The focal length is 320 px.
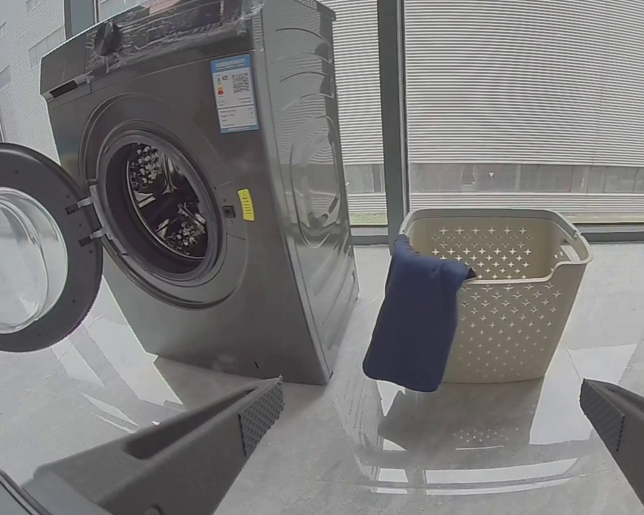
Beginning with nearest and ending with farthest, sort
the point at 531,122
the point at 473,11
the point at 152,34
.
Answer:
the point at 152,34, the point at 473,11, the point at 531,122

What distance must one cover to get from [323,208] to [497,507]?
0.699 meters

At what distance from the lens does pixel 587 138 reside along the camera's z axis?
894 millimetres

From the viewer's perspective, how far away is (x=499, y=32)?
0.823m

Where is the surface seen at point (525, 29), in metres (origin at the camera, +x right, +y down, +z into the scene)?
(0.661, -0.804, 0.782)

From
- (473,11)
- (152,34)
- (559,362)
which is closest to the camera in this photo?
(152,34)

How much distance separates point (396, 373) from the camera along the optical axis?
24.52 inches

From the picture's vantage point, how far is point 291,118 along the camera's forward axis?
1.750 ft

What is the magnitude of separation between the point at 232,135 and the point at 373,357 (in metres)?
0.477

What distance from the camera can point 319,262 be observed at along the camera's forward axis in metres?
0.707

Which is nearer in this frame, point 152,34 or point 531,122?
point 152,34

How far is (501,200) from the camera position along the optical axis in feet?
3.774

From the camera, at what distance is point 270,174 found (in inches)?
19.71

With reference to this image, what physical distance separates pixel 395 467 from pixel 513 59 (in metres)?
1.276

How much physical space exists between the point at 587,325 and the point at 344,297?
716mm

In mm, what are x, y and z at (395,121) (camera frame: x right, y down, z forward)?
(228, -452, 980)

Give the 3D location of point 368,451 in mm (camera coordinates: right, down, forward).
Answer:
(73, 402, 613)

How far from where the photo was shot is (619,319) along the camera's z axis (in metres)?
0.670

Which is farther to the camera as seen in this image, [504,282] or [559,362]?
[559,362]

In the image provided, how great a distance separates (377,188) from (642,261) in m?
1.141

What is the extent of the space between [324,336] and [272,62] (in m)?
0.566

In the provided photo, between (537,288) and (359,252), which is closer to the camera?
(537,288)

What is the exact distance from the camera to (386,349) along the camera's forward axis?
61.0cm
